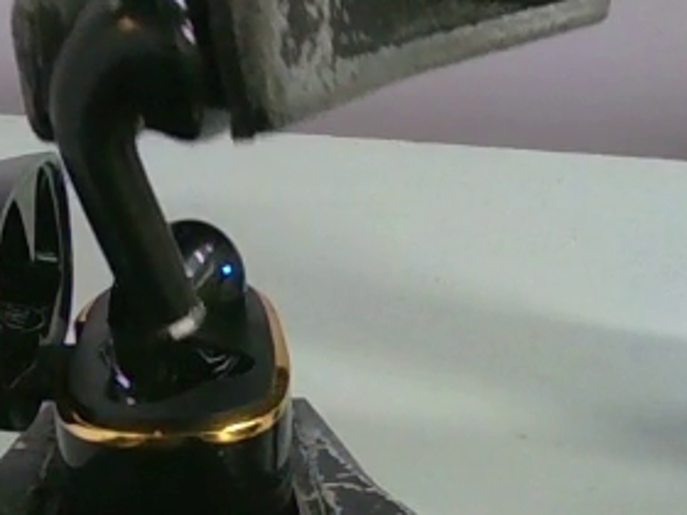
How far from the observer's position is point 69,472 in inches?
3.86

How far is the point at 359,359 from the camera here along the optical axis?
54.0 centimetres

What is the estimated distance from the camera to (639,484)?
0.47m

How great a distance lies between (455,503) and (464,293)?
6.09 inches

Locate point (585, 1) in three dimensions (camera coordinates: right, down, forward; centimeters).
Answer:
(3.1, -3.3, 14.4)

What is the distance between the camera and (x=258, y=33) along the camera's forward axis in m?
0.09

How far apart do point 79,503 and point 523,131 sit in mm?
702

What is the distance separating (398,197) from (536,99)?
151mm

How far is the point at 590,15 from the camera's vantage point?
144 mm

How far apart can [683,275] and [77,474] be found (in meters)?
0.55

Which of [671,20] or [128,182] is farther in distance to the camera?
[671,20]

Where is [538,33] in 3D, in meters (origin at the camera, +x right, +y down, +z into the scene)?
(0.024, -0.028, 0.139)

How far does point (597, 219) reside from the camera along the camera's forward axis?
65.1cm

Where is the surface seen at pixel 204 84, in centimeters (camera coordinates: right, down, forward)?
(-1.2, -1.4, 8.6)

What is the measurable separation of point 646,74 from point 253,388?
0.69 metres

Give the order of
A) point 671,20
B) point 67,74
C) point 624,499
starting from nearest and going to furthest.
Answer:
point 67,74 < point 624,499 < point 671,20

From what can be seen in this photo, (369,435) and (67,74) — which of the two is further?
(369,435)

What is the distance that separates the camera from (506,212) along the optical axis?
2.159 ft

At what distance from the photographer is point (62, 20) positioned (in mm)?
90

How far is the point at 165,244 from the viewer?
9.9 centimetres

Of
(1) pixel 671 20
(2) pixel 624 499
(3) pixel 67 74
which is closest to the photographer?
(3) pixel 67 74

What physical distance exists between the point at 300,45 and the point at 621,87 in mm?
690
